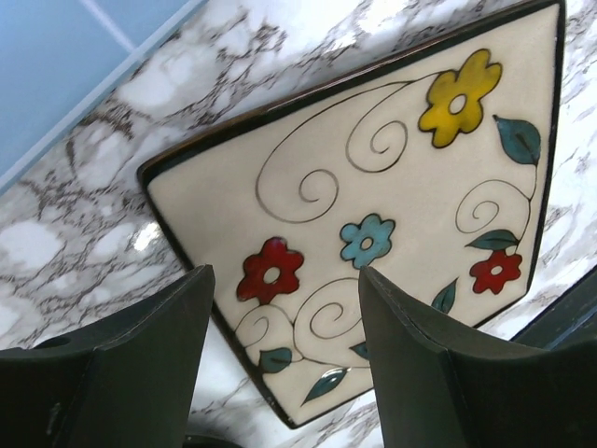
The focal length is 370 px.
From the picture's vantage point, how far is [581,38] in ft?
0.691

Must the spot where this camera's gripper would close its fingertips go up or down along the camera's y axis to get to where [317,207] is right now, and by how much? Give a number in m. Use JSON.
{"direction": "up", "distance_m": 0.029}

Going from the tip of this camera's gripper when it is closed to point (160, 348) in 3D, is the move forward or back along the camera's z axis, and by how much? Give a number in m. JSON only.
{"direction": "back", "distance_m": 0.054}

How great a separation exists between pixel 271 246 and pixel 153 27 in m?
0.103

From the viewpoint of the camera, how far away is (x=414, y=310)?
96mm

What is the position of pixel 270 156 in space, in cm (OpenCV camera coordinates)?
(-1.3, -3.0, 15.3)

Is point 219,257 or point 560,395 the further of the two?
point 219,257

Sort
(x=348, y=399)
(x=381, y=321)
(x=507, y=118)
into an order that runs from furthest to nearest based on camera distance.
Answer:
(x=348, y=399) → (x=507, y=118) → (x=381, y=321)

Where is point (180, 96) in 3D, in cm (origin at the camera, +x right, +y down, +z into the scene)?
(-4.8, -5.3, 14.5)

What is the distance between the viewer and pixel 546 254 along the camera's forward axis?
307 millimetres

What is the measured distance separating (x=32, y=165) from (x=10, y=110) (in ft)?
0.064

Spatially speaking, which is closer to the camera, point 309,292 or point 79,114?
point 79,114

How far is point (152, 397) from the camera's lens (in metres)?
0.090

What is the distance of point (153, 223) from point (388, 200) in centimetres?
11.9

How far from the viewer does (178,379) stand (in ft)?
0.353

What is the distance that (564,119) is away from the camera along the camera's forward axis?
237 millimetres

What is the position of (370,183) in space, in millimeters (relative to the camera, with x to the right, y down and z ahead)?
(36, -23, 187)

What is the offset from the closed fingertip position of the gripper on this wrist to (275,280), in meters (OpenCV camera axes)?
(-0.007, 0.008, 0.042)

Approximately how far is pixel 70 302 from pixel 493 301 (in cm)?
27.6

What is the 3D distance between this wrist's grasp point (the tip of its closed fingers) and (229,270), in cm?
3.6

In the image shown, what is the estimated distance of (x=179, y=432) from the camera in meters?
0.109

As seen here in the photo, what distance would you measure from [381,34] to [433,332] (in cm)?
14.0

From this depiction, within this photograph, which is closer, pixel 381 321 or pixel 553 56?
pixel 381 321

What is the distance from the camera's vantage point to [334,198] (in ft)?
0.600

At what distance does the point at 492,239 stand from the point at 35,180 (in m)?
0.256

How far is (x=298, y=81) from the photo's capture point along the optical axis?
0.161 m

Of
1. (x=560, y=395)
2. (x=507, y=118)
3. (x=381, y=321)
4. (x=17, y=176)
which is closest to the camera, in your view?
(x=560, y=395)
